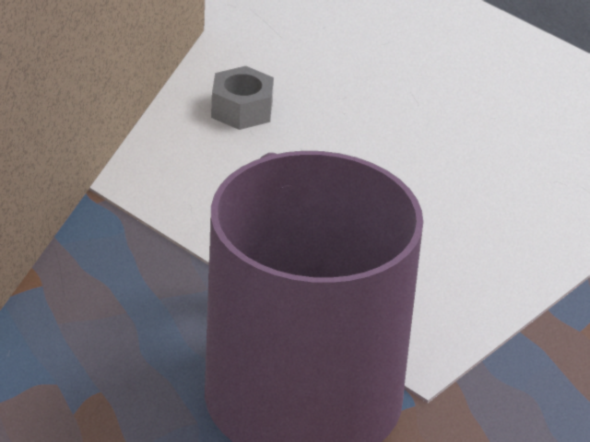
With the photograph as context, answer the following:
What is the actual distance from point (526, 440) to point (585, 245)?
146 mm

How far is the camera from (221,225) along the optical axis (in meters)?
0.888

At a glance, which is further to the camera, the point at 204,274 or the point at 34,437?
the point at 204,274

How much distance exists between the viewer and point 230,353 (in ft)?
2.884

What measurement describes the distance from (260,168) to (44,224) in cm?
14.8

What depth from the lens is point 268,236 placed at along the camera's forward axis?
92.5 cm

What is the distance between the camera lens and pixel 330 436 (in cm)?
89.0

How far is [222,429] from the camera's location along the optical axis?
910 mm

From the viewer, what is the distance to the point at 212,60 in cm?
114.4

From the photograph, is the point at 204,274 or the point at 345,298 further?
the point at 204,274

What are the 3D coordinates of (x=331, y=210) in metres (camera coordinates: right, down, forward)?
(0.016, -0.005, 0.920)

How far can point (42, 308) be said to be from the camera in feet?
3.198

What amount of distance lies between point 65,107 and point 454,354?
0.221 metres

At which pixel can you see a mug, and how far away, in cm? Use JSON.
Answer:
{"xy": [304, 327], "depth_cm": 84.9}

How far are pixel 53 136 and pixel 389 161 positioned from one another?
194 millimetres

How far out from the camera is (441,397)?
940 millimetres

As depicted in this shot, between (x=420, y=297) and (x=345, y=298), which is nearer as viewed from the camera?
(x=345, y=298)

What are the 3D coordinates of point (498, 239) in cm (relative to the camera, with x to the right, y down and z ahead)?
(10.3, 1.0, 103.1)
